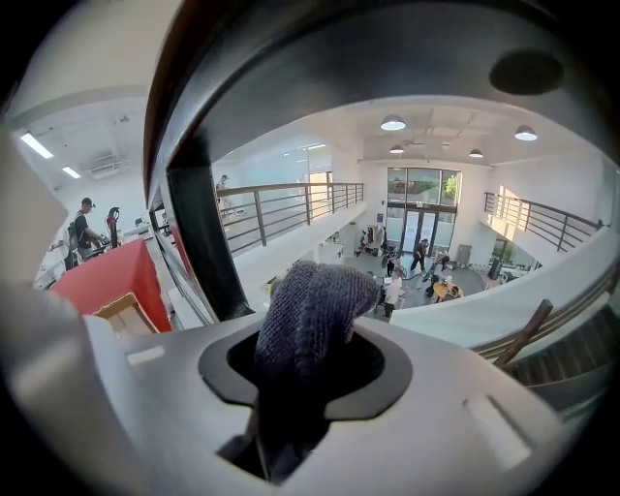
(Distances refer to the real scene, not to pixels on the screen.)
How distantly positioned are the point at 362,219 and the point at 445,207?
3.98 metres

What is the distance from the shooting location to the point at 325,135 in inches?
129.49

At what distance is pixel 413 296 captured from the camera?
167.29 inches

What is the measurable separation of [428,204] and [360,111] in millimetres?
4882

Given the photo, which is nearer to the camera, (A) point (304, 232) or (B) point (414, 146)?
(A) point (304, 232)

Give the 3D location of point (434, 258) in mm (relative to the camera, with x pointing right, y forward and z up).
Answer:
(6160, 5961, -694)

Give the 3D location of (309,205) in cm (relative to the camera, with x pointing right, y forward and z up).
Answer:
(-1.4, 301.6, 80.7)

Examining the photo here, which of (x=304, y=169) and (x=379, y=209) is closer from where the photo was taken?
(x=304, y=169)

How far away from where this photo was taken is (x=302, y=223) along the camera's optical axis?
3.04 m

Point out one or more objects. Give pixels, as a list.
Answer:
- grey knitted cloth [313,304]

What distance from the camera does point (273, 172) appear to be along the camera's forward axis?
215.37 inches

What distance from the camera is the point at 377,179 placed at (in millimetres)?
6172

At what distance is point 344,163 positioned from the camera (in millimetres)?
4771

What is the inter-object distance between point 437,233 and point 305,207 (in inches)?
262.30

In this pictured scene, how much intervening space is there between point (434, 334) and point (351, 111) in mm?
5848

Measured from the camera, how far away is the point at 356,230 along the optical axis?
24.305 feet

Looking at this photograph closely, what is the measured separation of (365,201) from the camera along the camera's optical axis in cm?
663.8

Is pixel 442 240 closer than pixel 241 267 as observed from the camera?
No
